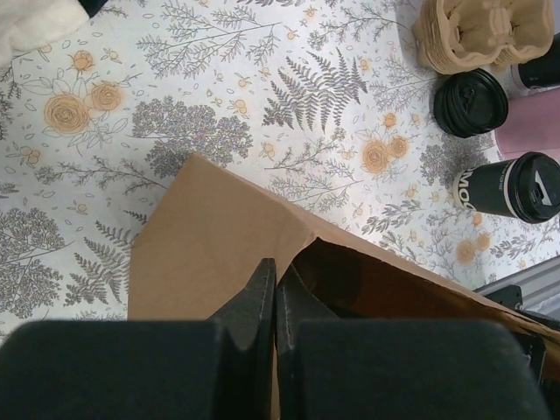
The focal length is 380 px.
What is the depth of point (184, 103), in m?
0.411
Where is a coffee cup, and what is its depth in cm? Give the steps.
Location: (512, 188)
Opposite edges: (503, 215), (516, 159)
Size in the image = √((516 - 503)² + (215 - 159)²) = 57 px
Physical size ≈ 7.3 cm
Depth = focal length · physical size / size in the image = 380 · 7.3 / 57 = 48.7 cm
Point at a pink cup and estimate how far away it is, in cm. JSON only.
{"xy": [558, 124], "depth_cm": 51.1}
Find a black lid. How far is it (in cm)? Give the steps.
Location: (537, 183)
Opposite edges: (538, 152), (538, 222)
Size in the image = 222 - 152 = 70 px
Physical size ≈ 8.7 cm
Depth = focal length · physical size / size in the image = 380 · 8.7 / 70 = 47.2 cm
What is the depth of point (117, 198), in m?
0.389
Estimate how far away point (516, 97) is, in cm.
59.4
